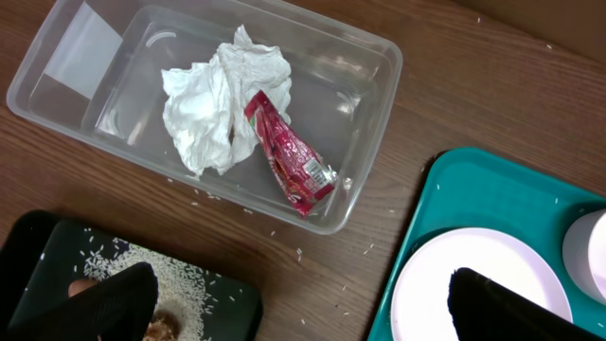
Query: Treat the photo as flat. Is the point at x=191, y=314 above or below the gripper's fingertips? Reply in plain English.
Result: In the photo, the point at x=191, y=314 is below the gripper's fingertips.
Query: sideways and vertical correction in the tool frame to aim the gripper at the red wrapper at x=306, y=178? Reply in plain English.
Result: Shift 0.2 cm to the right and 8.6 cm down.
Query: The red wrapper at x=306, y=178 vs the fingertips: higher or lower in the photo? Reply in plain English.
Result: The red wrapper at x=306, y=178 is higher in the photo.
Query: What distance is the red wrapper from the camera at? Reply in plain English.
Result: Roughly 34.3 cm from the viewpoint.
